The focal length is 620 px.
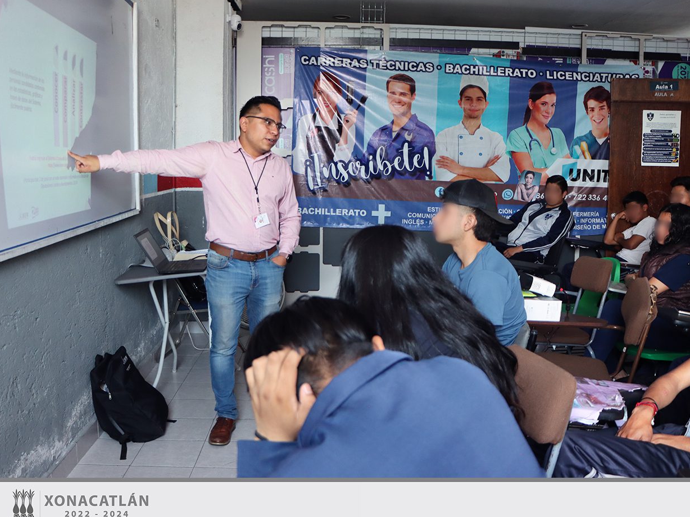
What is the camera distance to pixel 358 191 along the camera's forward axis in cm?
531

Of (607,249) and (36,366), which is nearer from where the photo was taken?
(36,366)

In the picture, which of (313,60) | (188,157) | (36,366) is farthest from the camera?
(313,60)

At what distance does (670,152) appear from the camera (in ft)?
18.0

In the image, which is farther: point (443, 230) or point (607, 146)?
point (607, 146)

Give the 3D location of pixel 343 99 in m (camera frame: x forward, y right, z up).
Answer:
(5.18, -0.01, 1.34)

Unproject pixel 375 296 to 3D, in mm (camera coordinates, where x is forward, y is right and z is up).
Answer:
(1459, 71, -90)

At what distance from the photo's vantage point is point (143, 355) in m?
3.84

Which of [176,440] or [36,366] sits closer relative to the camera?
[36,366]

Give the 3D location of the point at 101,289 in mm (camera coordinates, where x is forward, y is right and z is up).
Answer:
(3042, -1190, -154)

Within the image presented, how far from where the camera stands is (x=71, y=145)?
252 cm

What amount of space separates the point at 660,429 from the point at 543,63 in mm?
4004

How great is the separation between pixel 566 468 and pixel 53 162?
2076 mm

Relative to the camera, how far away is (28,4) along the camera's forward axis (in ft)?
6.83

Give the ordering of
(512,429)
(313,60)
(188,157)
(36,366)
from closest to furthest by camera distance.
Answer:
1. (512,429)
2. (36,366)
3. (188,157)
4. (313,60)

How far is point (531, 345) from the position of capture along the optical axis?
10.1ft

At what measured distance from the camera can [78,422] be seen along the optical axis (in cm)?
279

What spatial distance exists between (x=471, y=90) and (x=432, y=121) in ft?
1.38

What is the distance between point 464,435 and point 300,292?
182 inches

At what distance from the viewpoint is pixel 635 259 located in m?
5.08

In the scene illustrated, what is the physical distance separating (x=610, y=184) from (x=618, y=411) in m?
3.93

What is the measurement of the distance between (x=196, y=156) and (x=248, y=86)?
241 centimetres

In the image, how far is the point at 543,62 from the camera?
528cm
